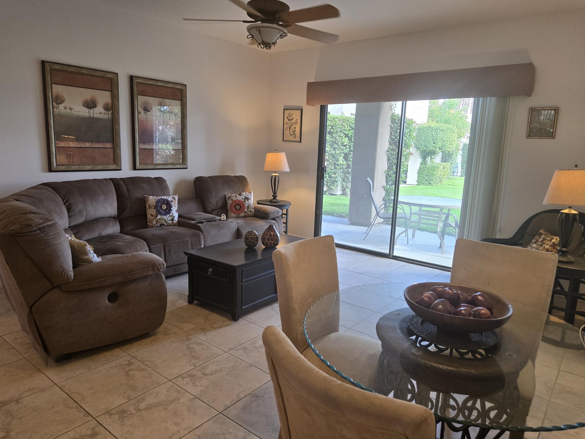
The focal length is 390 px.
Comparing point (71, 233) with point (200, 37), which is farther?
point (200, 37)

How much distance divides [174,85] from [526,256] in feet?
14.1

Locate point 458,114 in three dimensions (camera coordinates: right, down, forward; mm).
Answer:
(1916, -1217, 4492)

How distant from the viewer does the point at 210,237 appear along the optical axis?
4.32 meters

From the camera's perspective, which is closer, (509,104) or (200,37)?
(509,104)

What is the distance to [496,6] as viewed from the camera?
369 centimetres

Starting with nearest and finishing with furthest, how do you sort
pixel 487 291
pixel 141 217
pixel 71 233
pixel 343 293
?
pixel 487 291, pixel 343 293, pixel 71 233, pixel 141 217

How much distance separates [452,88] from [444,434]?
3.63 m

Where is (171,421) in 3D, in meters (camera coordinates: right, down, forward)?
(-0.62, 1.04, 2.01)

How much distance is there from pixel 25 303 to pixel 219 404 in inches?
51.0

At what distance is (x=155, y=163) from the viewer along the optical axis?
477 cm

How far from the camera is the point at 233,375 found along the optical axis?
2.44 metres

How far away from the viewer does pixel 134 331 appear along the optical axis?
107 inches

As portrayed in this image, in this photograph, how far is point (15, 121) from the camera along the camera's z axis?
3582 millimetres

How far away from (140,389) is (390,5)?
3867mm

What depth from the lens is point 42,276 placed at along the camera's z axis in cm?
229

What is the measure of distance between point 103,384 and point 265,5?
2531mm

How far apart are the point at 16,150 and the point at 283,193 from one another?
140 inches

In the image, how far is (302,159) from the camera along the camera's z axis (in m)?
5.88

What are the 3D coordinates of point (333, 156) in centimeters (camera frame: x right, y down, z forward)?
(60, -93, 568)

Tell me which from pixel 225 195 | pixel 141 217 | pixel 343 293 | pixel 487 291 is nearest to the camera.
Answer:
pixel 487 291

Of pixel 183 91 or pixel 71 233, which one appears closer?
pixel 71 233

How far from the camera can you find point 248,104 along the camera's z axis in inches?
232
